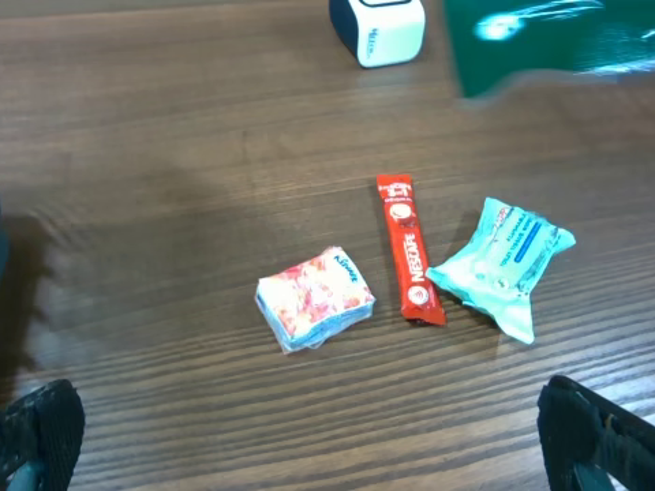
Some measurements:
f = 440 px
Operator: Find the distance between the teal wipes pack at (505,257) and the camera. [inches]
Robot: 13.1 inches, roughly.
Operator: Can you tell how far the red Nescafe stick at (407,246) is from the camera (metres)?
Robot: That's 0.355 metres.
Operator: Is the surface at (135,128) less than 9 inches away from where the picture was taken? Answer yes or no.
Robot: no
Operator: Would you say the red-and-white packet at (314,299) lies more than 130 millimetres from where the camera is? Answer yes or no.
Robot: yes
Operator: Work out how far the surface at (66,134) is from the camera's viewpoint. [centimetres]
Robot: That's 42.3 centimetres.
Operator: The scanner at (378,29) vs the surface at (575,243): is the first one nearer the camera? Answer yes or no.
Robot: no
